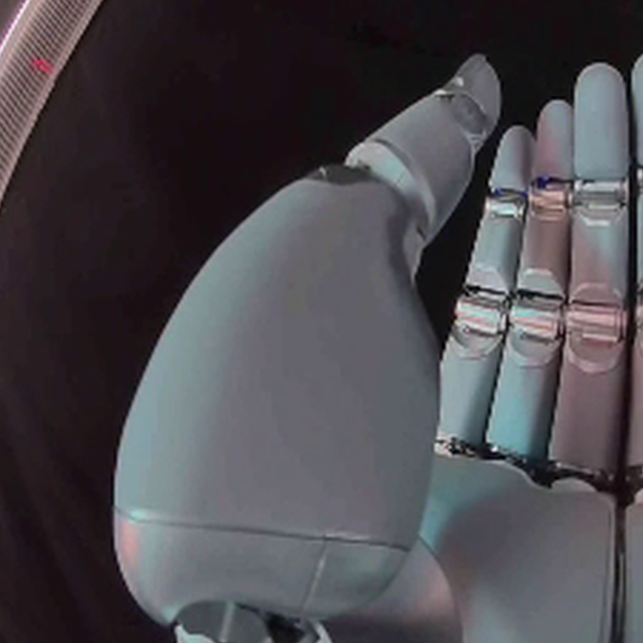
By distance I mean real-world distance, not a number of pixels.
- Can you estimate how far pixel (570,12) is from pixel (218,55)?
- approx. 70.6 cm
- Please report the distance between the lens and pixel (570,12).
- approx. 45.3 cm
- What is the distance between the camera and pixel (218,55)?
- approx. 75.0 cm
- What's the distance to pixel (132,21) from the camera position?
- approx. 91.4 cm
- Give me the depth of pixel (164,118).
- approx. 79.5 cm
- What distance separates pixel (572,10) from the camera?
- approx. 45.2 cm
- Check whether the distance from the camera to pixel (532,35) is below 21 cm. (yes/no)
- no
